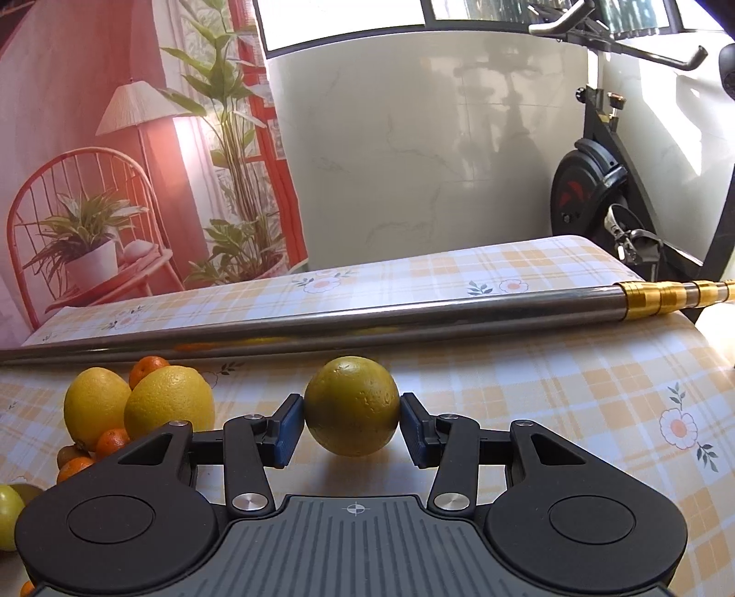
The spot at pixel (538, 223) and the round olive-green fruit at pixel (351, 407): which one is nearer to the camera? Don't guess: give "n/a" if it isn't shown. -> The round olive-green fruit at pixel (351, 407)
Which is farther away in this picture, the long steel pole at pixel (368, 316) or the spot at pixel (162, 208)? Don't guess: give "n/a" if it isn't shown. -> The spot at pixel (162, 208)
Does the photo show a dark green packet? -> No
